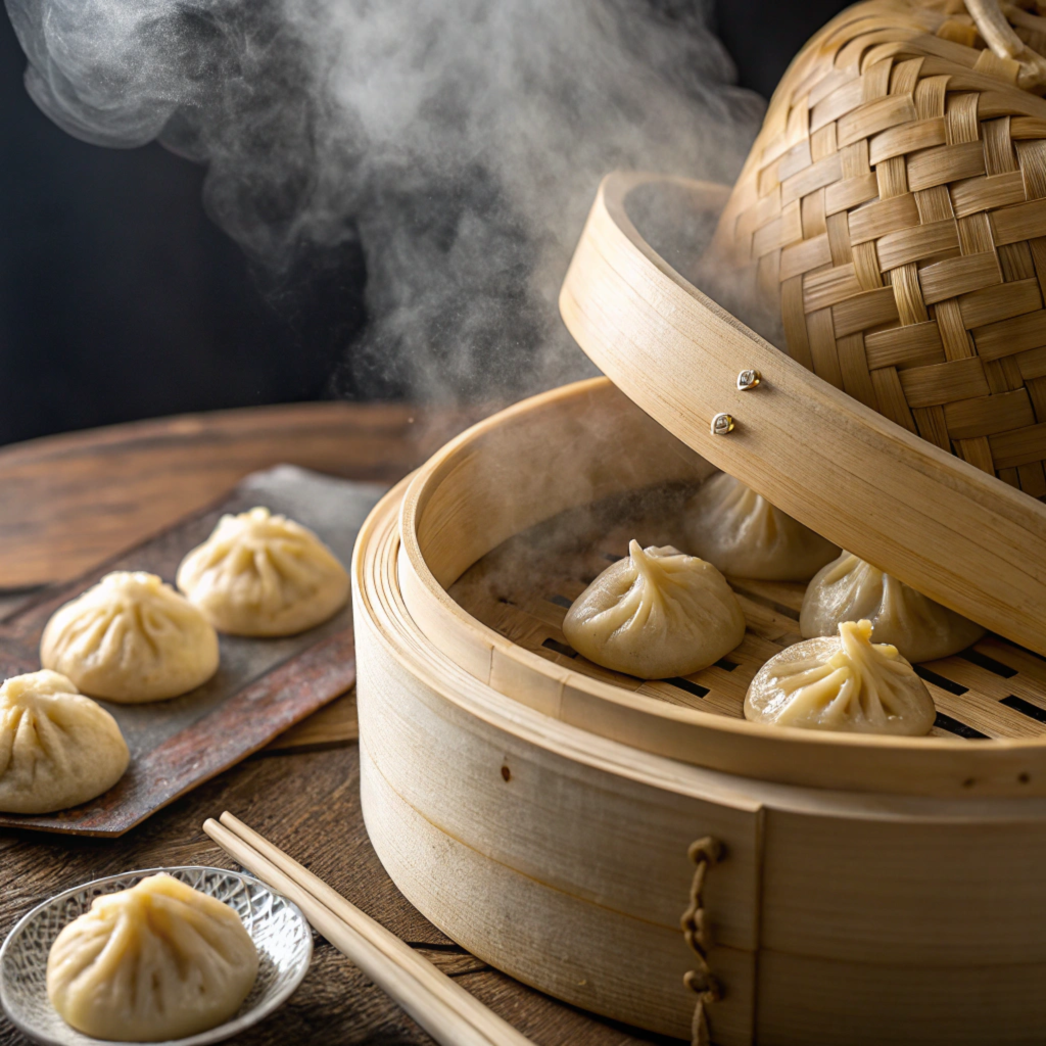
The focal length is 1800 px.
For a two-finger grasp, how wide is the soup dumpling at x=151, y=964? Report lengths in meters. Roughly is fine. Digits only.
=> 0.05
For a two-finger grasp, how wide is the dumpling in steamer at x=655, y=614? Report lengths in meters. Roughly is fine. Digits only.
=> 0.05
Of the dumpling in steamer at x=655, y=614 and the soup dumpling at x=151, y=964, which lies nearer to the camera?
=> soup dumpling
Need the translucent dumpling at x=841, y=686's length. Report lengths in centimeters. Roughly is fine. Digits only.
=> 5
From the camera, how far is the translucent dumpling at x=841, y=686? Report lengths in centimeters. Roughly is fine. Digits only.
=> 47
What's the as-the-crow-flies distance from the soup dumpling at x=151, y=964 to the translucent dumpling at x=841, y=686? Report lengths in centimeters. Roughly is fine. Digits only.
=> 19
